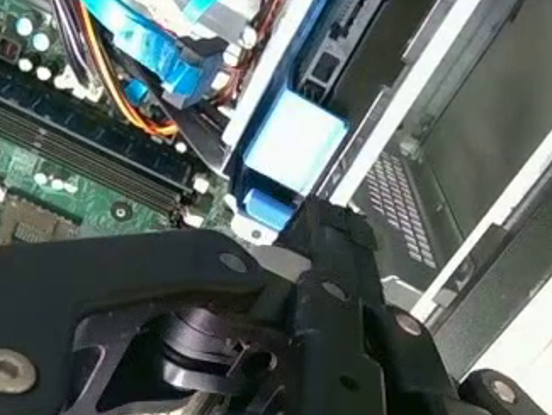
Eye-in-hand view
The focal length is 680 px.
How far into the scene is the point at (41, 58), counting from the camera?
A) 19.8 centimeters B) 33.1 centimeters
B

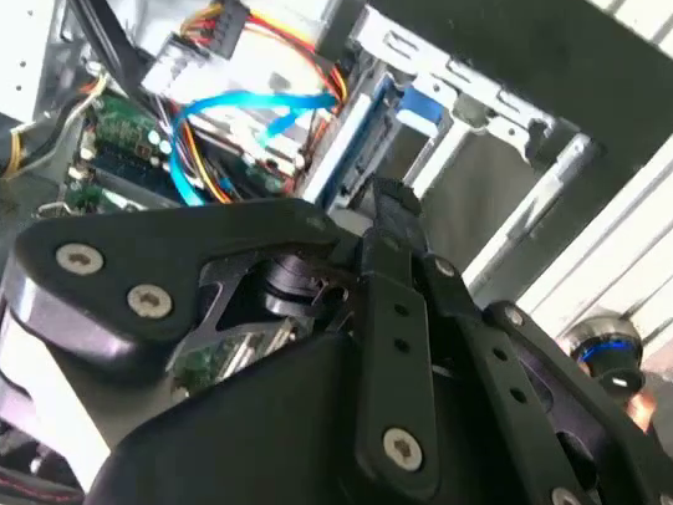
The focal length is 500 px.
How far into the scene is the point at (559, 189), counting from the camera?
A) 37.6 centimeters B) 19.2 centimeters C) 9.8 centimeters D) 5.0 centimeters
B

